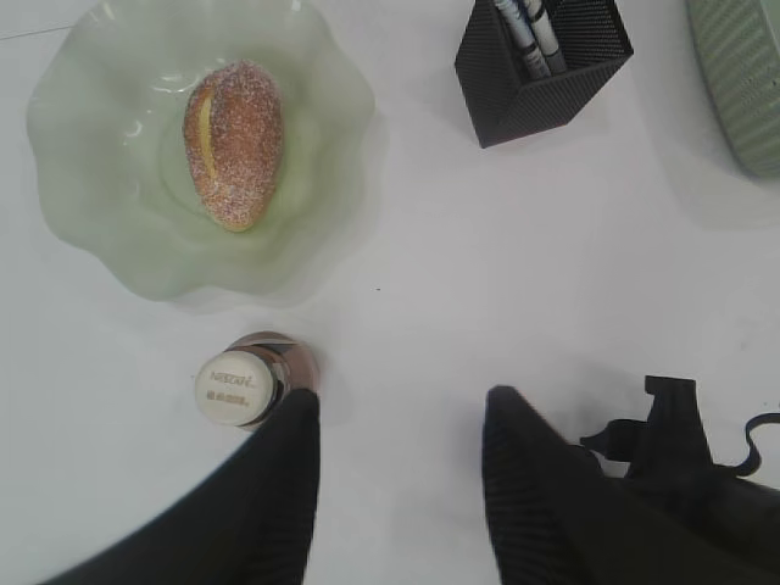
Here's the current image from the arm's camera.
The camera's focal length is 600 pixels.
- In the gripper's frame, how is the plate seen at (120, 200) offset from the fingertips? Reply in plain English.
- Using the gripper's own axes, the move from the fingertips to the plate seen at (120, 200) is 0.190 m left, 0.029 m down and 0.301 m forward.
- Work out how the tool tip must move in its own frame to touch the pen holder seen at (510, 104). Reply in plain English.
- In the end effector's own frame, reaching the pen holder seen at (510, 104) takes a move of 0.070 m right, 0.037 m up and 0.285 m forward.
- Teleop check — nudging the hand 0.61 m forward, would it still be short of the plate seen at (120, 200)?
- no
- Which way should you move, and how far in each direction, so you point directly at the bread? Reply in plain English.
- The in-plane displacement between the gripper axis and the bread amounts to 0.102 m left and 0.022 m up.
